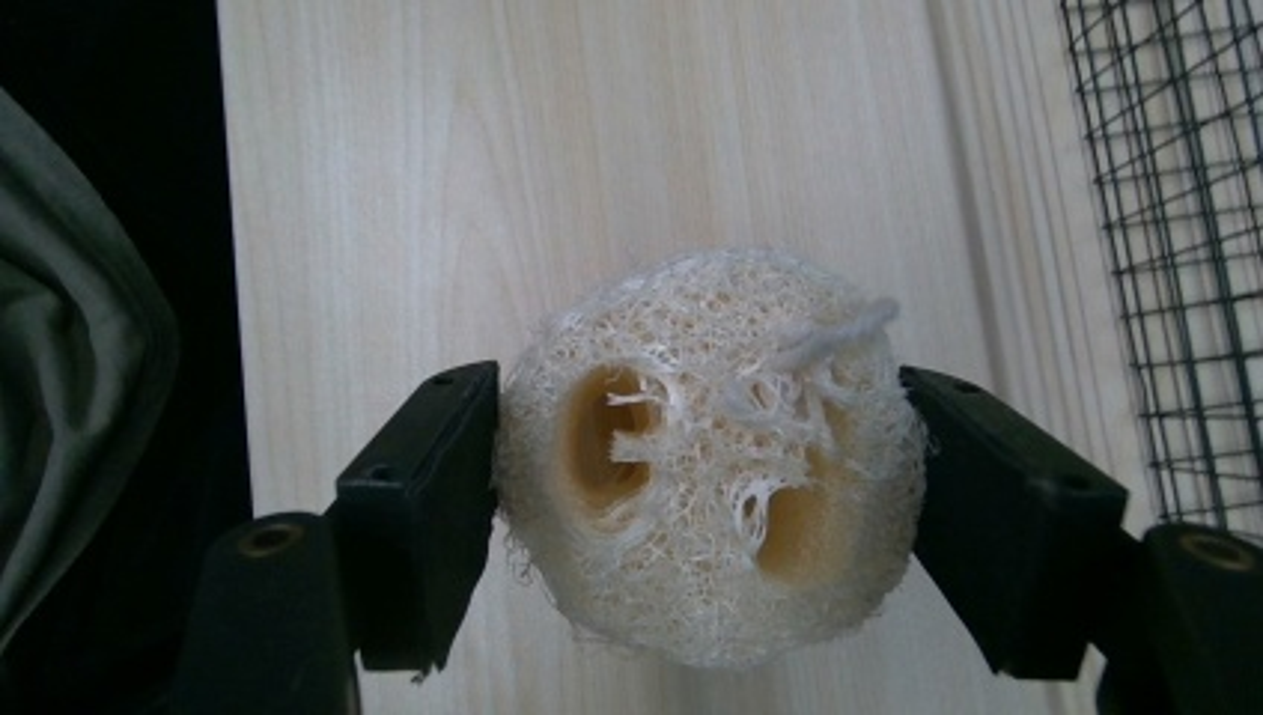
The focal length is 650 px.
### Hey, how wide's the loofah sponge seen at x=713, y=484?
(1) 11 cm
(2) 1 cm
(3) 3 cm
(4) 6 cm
(4)

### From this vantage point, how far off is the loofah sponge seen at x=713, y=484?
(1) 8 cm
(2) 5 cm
(1)

